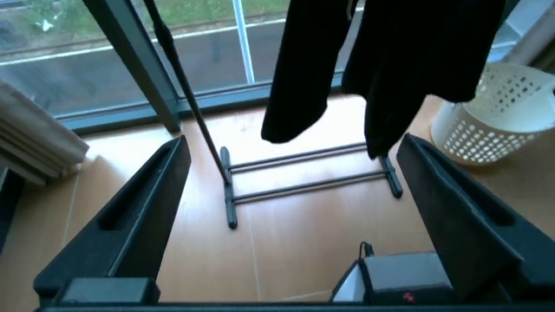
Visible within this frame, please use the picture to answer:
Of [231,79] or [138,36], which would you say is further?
[231,79]

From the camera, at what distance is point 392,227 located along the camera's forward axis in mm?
1178

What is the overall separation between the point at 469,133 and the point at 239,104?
3.574ft

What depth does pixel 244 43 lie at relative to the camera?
1372mm

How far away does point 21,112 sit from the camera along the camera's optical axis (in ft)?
3.731

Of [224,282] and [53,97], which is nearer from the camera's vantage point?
[224,282]

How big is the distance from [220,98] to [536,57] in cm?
149.0

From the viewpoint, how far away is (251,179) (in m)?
1.332

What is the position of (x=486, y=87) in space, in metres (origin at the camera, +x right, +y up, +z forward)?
(0.974, 0.320, 1.276)

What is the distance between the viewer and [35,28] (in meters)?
1.181

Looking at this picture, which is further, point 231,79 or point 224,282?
point 231,79

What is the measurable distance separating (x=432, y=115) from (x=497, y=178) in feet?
1.362

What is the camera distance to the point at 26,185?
1424 millimetres

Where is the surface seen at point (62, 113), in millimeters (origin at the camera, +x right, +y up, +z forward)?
(-1218, 244, 1596)

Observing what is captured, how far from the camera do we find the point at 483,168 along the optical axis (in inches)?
50.28

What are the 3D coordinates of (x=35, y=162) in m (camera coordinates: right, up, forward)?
(-1.137, -0.029, 1.317)

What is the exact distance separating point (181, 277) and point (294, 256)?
18.42 inches

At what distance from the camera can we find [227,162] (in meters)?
1.368

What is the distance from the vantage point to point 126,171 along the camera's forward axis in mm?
1431

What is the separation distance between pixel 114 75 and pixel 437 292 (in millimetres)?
1674

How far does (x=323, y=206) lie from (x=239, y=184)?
15.82 inches
